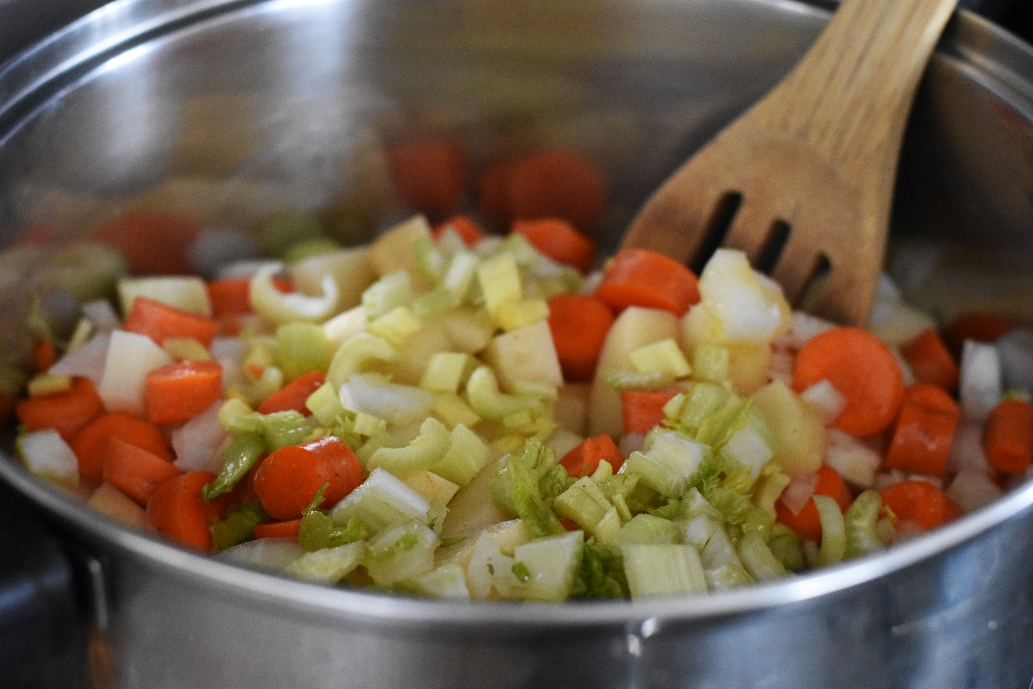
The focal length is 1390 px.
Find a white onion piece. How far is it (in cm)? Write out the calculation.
Pixel: (979, 380)
Edge pixels: (978, 420), (980, 342)
Apparent size = sqrt((980 - 978)^2 + (420 - 342)^2) = 78 px
True size: about 1.9 cm
Depth = focal length * true size / apparent size = 1390 * 1.9 / 78 = 33.9 cm
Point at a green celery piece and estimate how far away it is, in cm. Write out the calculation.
Pixel: (235, 464)
Edge pixels: (204, 501), (259, 435)
Apparent size = sqrt((259 - 204)^2 + (501 - 435)^2) = 86 px
True size: about 1.8 cm
Depth = focal length * true size / apparent size = 1390 * 1.8 / 86 = 29.1 cm
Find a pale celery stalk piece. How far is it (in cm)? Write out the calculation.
Pixel: (381, 503)
Edge pixels: (333, 507), (427, 500)
Apparent size = sqrt((427 - 333)^2 + (507 - 500)^2) = 94 px
True size: about 1.9 cm
Depth = focal length * true size / apparent size = 1390 * 1.9 / 94 = 28.1 cm
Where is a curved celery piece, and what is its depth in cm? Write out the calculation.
Pixel: (291, 301)
Edge pixels: (248, 291), (334, 307)
Apparent size = sqrt((334 - 248)^2 + (307 - 291)^2) = 87 px
True size: about 2.2 cm
Depth = focal length * true size / apparent size = 1390 * 2.2 / 87 = 35.1 cm
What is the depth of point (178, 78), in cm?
34.1
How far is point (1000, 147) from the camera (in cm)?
32.4
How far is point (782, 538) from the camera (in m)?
0.303
